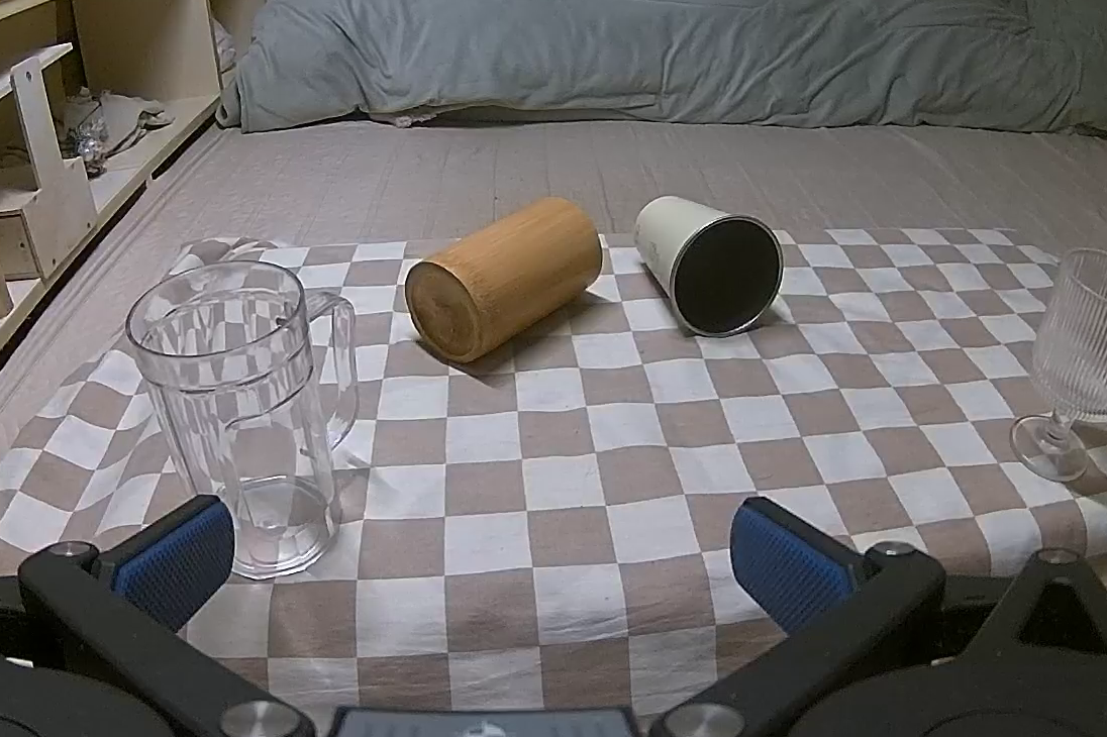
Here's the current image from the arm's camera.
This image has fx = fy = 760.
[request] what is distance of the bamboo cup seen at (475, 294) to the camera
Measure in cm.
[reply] Looks like 43.7 cm.
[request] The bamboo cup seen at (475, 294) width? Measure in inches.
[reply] About 2.6 in, judging by the image.
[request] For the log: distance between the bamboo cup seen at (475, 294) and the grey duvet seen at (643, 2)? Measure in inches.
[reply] It's about 33.9 in.
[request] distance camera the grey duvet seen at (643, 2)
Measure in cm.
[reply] Its depth is about 109.3 cm.
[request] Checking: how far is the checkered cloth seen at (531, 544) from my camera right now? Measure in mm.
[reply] The checkered cloth seen at (531, 544) sits about 348 mm away.
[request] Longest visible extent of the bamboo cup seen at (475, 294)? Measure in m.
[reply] Roughly 0.134 m.
